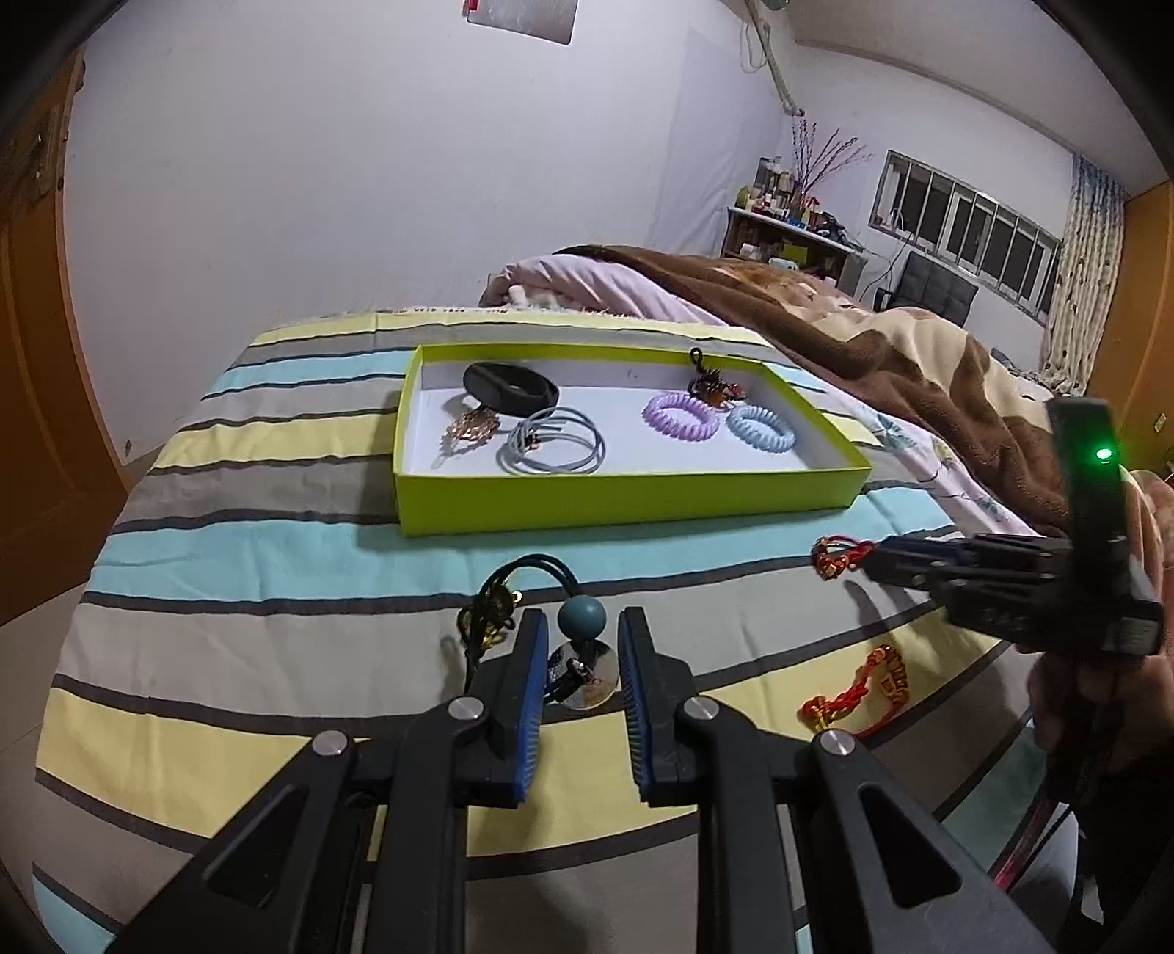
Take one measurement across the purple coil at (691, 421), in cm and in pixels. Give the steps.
Actual size ≈ 5.0 cm
Edges: (649, 401), (714, 433)
Size in pixels = √((714 − 649)² + (433 − 401)²) = 72 px
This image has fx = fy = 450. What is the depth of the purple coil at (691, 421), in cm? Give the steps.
Depth = focal length × actual size / size in pixels = 450 × 5.0 / 72 = 31.2 cm
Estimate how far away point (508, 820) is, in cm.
11.4
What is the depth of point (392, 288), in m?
1.137
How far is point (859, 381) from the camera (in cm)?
63.9
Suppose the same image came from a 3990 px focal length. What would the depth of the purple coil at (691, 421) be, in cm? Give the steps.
Depth = focal length × actual size / size in pixels = 3990 × 5.0 / 72 = 277.1 cm
